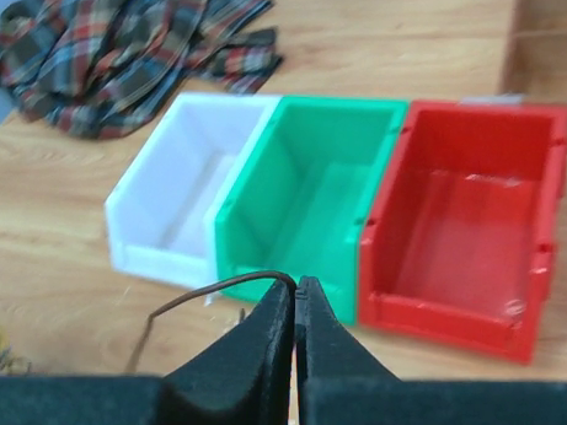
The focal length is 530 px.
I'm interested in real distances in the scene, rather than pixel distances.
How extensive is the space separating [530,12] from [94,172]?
518mm

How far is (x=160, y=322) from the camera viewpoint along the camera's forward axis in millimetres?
479

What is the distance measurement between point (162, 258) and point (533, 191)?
31.7 centimetres

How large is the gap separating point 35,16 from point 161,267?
56.5 centimetres

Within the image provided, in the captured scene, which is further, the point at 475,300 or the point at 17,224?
the point at 17,224

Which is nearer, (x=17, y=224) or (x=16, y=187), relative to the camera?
(x=17, y=224)

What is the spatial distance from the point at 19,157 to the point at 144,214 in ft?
1.043

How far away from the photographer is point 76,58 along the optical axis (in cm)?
71.2

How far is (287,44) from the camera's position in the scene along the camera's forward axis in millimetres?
673

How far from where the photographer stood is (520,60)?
0.483m

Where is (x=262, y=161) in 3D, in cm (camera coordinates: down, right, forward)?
(-4.3, -1.7, 45.0)

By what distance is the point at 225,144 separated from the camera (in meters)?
0.569

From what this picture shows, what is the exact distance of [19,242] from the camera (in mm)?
616

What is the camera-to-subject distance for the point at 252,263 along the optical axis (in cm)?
45.3

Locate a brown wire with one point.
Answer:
(198, 292)

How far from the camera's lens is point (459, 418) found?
0.031 metres

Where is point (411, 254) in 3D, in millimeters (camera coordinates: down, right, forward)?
(35, 105, 425)
